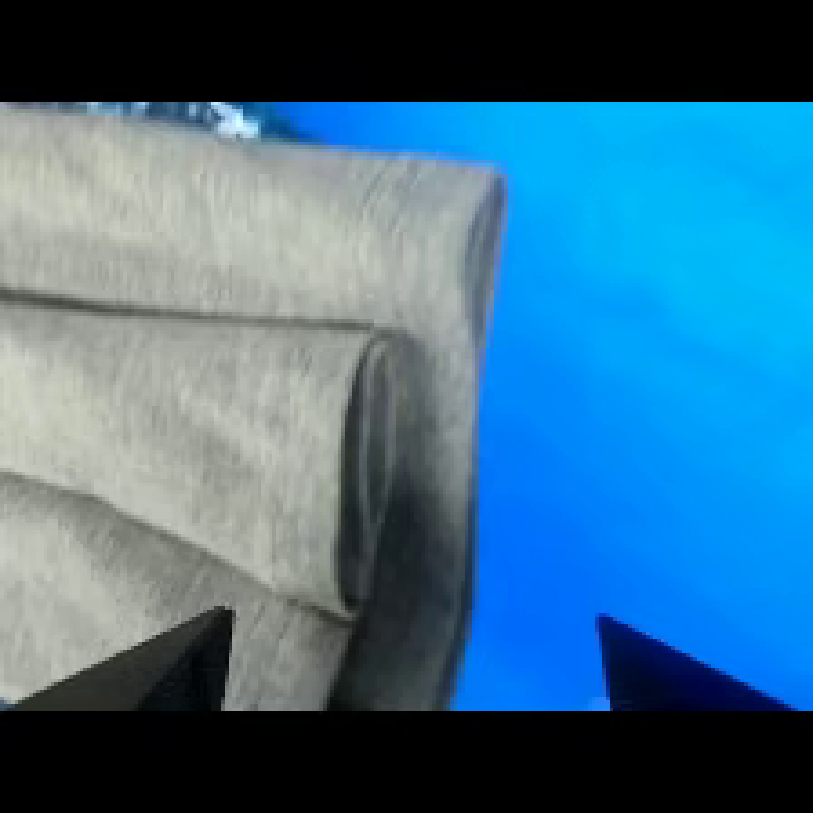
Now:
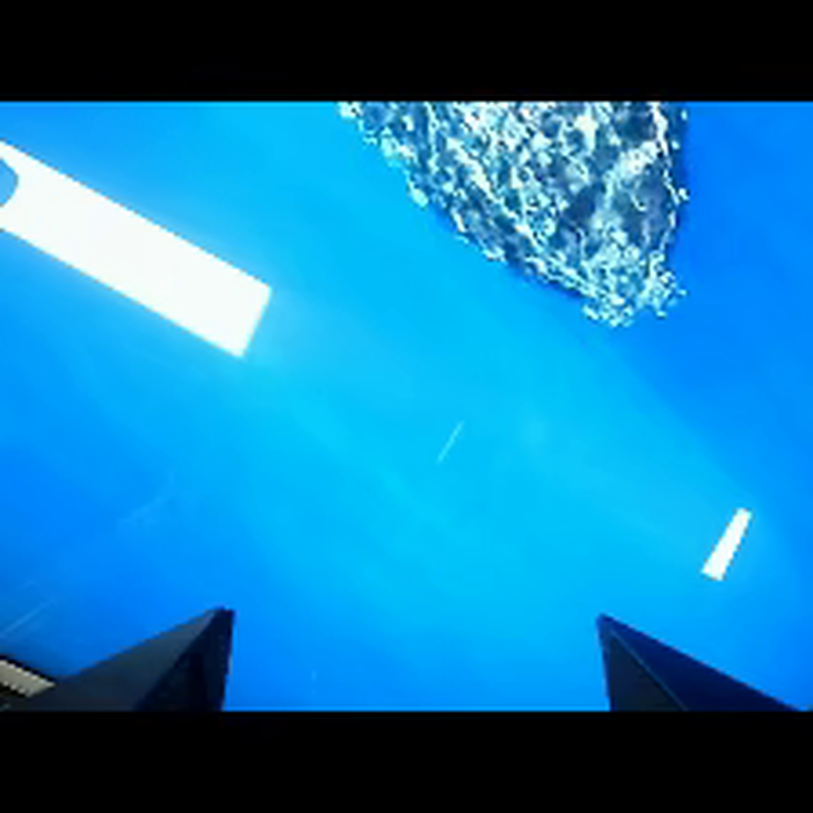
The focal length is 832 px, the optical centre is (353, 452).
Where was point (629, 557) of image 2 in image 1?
out of view
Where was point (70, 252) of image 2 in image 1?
out of view
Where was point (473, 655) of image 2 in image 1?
out of view
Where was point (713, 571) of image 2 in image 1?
out of view
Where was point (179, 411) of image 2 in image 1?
out of view
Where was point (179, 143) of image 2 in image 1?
out of view
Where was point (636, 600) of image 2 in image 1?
out of view
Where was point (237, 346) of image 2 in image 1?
out of view
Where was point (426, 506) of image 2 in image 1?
out of view
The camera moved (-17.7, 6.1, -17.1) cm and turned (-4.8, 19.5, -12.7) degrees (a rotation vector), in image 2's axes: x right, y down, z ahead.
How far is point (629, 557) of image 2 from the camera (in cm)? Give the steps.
Same point in image 1: out of view, so can't triangulate
Estimated depth ≈ 39.2 cm
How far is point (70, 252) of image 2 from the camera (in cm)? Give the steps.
Same point in image 1: out of view, so can't triangulate
Estimated depth ≈ 37.4 cm
